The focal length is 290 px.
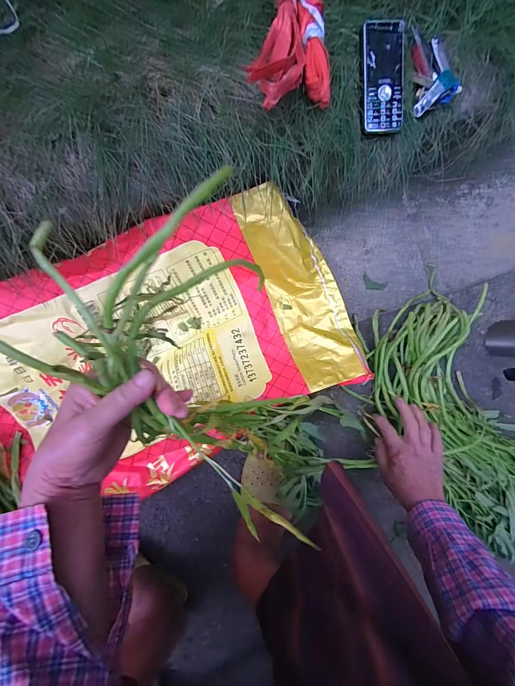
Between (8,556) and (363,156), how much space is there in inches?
22.66

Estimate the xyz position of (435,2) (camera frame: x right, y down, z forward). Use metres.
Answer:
(0.239, -0.458, 0.395)

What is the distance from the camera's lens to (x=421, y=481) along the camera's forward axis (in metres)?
0.439

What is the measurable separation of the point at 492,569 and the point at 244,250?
500mm

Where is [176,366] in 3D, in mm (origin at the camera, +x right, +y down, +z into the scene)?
(-132, 39, 482)

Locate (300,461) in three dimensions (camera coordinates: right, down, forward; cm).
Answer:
(6.5, 17.9, 44.3)

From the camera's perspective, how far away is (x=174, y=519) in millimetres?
533

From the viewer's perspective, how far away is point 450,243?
0.572m

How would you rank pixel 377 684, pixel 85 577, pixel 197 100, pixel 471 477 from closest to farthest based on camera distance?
pixel 377 684 → pixel 85 577 → pixel 197 100 → pixel 471 477

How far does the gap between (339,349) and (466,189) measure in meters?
0.419

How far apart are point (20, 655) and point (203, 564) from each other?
0.419 m

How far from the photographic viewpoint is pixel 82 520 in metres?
0.238

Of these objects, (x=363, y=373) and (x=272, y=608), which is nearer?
(x=272, y=608)

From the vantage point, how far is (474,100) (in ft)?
1.385

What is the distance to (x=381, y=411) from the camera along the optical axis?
0.533 metres

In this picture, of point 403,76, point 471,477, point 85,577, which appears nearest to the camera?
point 85,577

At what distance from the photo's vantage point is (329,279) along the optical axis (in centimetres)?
49.4

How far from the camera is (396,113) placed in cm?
39.2

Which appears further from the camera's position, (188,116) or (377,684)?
(188,116)

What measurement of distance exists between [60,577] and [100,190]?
0.388 metres

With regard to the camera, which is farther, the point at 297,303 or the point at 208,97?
the point at 297,303

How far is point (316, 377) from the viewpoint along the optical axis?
0.453 meters

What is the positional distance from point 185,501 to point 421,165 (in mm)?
687
